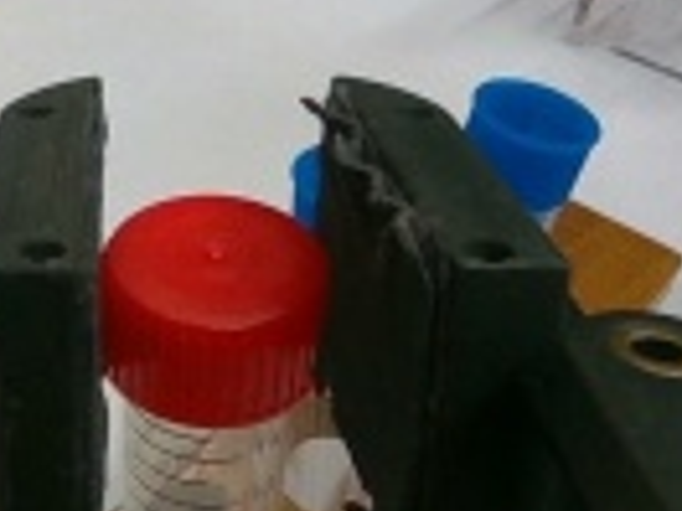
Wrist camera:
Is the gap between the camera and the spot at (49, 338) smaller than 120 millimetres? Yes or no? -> Yes.
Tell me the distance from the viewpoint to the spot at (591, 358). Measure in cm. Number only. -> 7.6
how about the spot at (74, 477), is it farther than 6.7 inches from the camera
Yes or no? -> No.
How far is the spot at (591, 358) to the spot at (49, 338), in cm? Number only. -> 3.5
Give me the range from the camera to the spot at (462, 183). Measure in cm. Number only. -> 8.7
